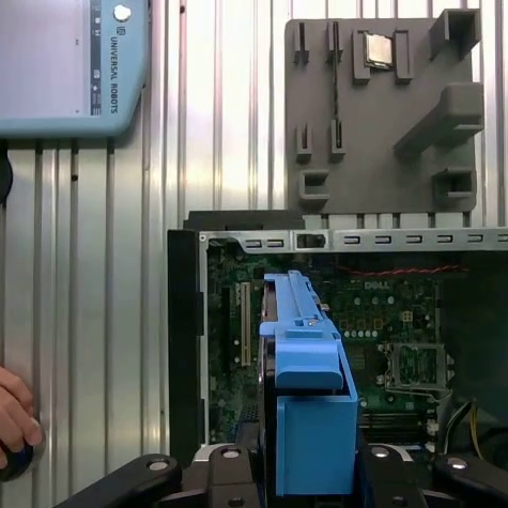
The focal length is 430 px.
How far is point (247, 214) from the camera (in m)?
0.329
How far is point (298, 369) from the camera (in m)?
0.109
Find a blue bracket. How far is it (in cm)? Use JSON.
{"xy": [313, 380], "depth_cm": 10.9}
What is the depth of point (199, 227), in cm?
31.2
